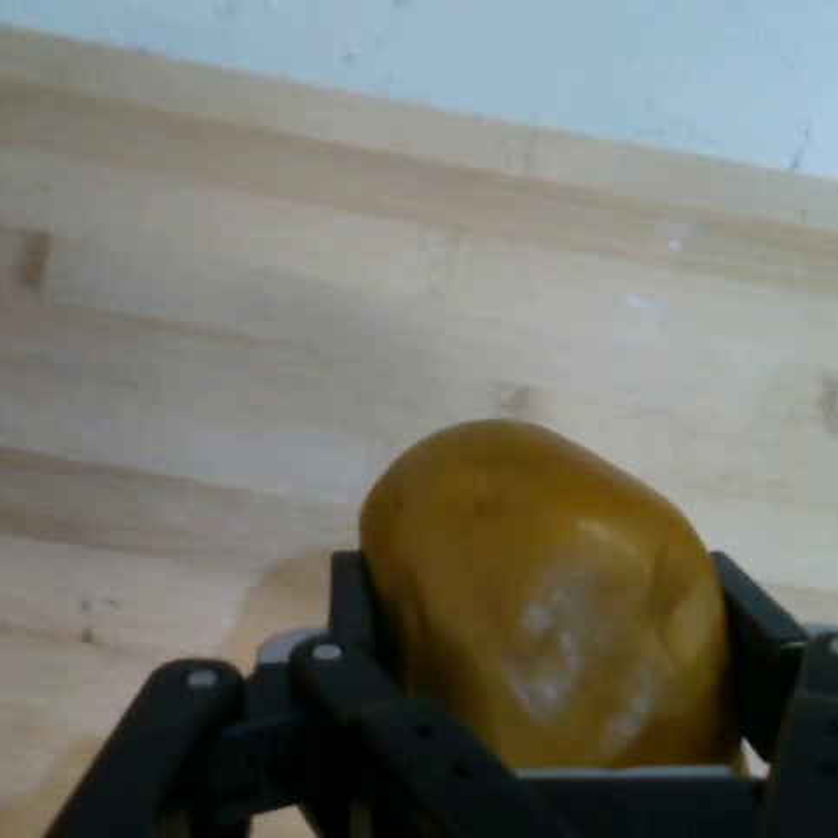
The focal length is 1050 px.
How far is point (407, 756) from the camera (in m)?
0.103
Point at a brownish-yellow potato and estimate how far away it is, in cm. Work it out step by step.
Position in the image: (552, 603)
Opposite edges: (388, 614), (716, 580)
Apparent size = sqrt((716 - 388)^2 + (614 - 580)^2) = 330 px
Physical size: about 4.9 cm
Distance = focal length * physical size / apparent size = 1050 * 4.9 / 330 = 15.6 cm
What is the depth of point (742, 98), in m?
0.366
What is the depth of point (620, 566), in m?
0.151
